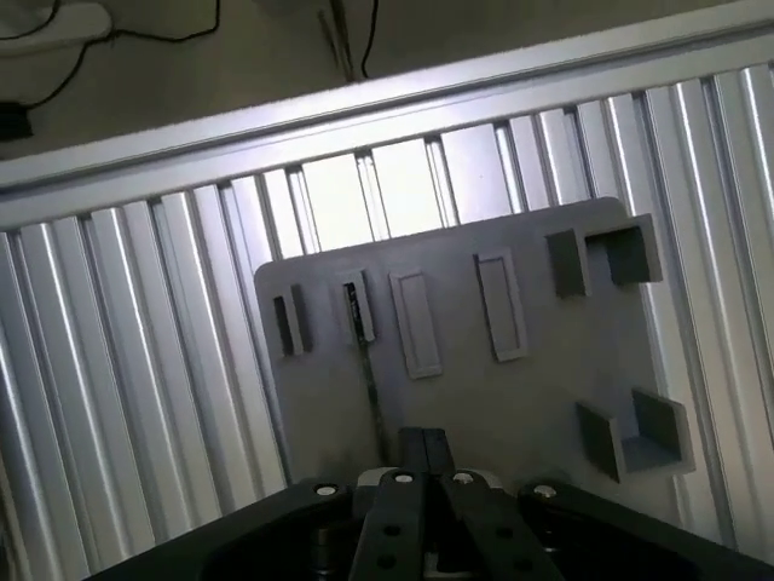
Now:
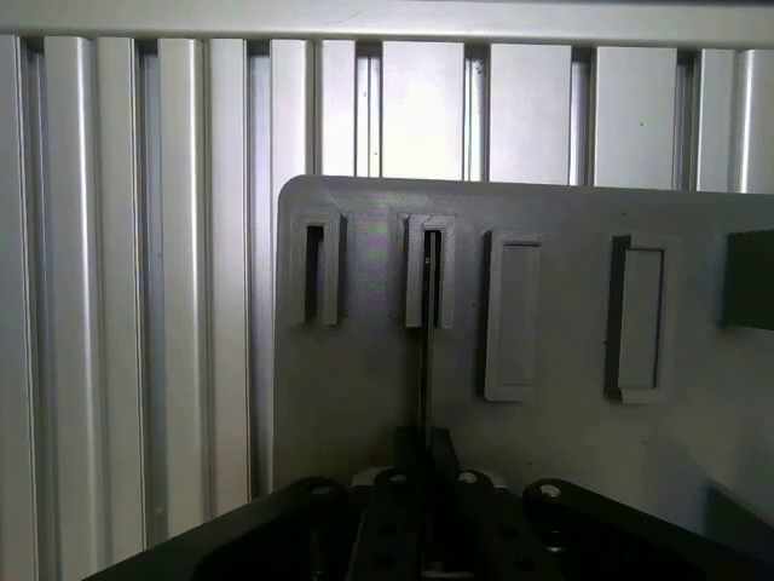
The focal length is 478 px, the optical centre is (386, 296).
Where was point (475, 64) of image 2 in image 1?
[367, 160]
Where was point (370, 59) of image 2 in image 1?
[298, 174]
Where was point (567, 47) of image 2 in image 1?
[421, 139]
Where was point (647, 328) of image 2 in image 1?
[506, 310]
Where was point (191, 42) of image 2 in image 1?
[182, 194]
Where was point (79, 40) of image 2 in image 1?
[112, 209]
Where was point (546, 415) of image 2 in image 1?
[457, 380]
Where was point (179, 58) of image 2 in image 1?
[176, 204]
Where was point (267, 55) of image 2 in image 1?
[231, 188]
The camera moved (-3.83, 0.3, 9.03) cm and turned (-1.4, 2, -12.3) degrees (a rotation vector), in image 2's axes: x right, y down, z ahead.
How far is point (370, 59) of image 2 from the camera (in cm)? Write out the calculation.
Match in image 1: (298, 174)
Lens distortion: small
Without the rotation = (298, 174) rotated by (1.4, -2, 12.3) degrees = (310, 143)
Disparity in y = 143 - 59 = 84 px
Pixels from centre = 143 - 296 = -153 px
Depth = (focal length · move down - pixels from centre · move ahead) / disparity = (478 · 0.3 - (-153) · 9.03) / 84 = (143.4 - (-1381.59)) / 84 = 1524.99 / 84 = 18.2 cm
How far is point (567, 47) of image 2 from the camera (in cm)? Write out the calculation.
Match in image 1: (421, 139)
Lens distortion: small
Without the rotation = (421, 139) rotated by (1.4, -2, 12.3) degrees = (439, 136)
Disparity in x = 439 - 567 = -128 px
Pixels from centre = 439 - 386 = 53 px
Depth = (focal length · move right - pixels from centre · move ahead) / disparity = (478 · (-3.83) - 53 · 9.03) / (-128) = (-1830.74 - 478.59) / (-128) = -2309.33 / (-128) = 18.0 cm
